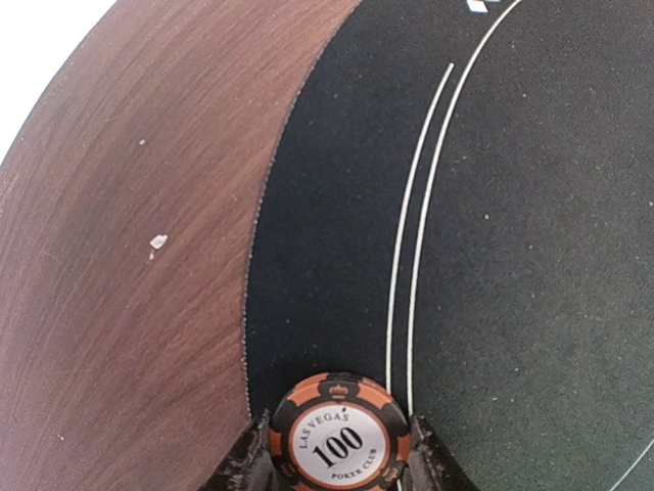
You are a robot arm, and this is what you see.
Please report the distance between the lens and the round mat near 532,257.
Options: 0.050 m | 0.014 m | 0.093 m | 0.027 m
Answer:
0.093 m
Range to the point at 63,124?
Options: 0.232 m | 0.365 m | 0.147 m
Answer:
0.147 m
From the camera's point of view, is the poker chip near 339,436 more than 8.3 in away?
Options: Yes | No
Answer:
No
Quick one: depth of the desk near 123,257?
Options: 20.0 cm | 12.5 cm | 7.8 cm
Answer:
12.5 cm
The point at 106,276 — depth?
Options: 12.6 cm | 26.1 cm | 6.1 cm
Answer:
12.6 cm
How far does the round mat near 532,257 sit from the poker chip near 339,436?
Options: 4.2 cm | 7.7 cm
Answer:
7.7 cm
